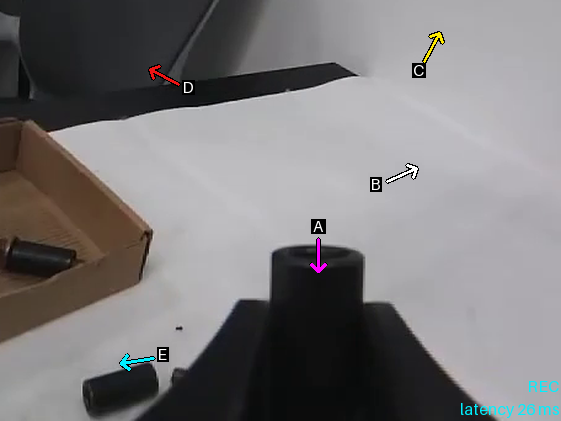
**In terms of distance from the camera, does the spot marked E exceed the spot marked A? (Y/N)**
Y

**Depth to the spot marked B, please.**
Roughly 62.3 cm.

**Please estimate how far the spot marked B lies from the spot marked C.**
Around 22.5 cm, point to point.

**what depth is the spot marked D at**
Close to 94.1 cm.

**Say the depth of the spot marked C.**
It's about 74.7 cm away.

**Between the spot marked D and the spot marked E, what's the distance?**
67.7 cm or so.

